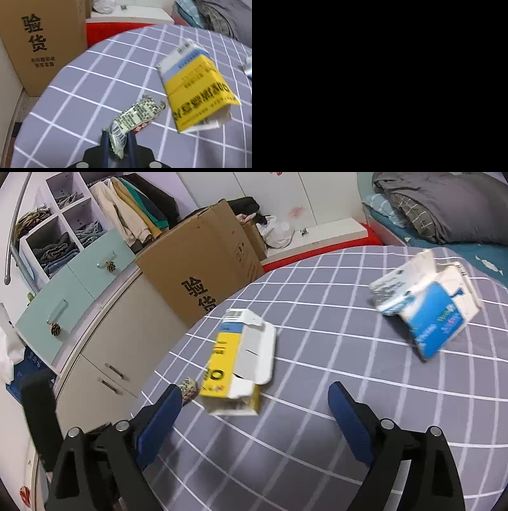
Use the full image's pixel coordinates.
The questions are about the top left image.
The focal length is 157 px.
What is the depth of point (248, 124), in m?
0.141
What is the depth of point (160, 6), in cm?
124.6
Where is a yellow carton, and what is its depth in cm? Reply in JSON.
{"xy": [197, 94], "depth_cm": 12.8}
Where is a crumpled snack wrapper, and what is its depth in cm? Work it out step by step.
Pixel: (133, 119)
Edge pixels: (121, 112), (140, 129)
Size in the image = √((140 − 121)² + (129 − 112)²) = 25 px
Actual size ≈ 2.2 cm
Depth = focal length × actual size / size in the image = 157 × 2.2 / 25 = 13.8 cm
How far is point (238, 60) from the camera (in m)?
0.230
